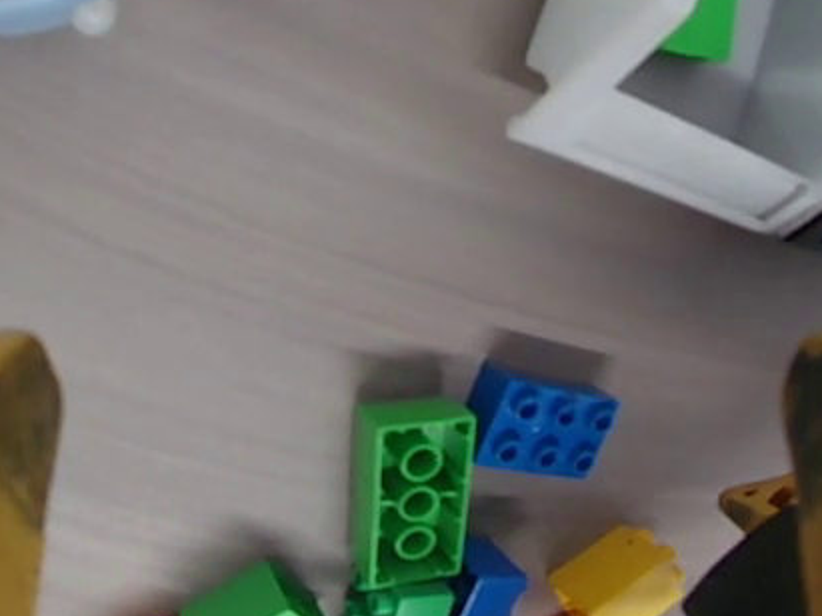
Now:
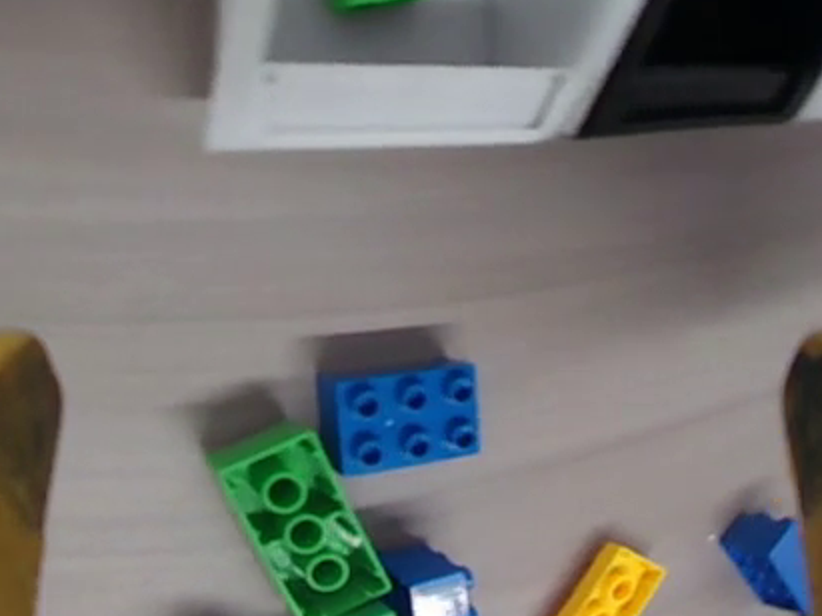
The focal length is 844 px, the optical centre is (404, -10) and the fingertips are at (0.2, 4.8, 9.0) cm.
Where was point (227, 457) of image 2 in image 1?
[383, 412]
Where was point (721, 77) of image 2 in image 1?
out of view
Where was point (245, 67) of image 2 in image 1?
[597, 85]
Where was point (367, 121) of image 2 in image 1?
[654, 165]
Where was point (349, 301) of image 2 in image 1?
[544, 308]
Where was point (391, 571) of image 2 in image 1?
[466, 557]
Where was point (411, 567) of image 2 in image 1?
[484, 560]
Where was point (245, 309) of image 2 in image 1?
[456, 284]
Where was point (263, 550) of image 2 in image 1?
[377, 506]
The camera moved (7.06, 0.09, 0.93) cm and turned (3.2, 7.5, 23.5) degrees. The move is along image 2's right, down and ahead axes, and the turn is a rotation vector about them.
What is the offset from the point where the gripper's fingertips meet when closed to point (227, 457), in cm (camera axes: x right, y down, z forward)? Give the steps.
Match in image 1: (383, 412)
Lens distortion: too large to triangulate
Estimated depth ≈ 20.8 cm
Right of the camera ≈ -5.1 cm
Down from the camera ≈ 13.4 cm
From the fingertips = (right, down, depth) − fingertips = (-5.1, 13.4, 20.8) − (0.2, 4.8, 9.0) = (-5.3, 8.6, 11.8) cm
Would closing now pinch that exact spot? no
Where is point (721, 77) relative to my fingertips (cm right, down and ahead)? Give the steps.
Match in image 1: out of view, so can't triangulate
Estimated depth ≈ 28.5 cm
Right of the camera ≈ 11.4 cm
Down from the camera ≈ 3.1 cm
From the fingertips = (right, down, depth) − fingertips = (11.4, 3.1, 28.5) − (0.2, 4.8, 9.0) = (11.2, -1.7, 19.5) cm
Would closing now pinch that exact spot? no
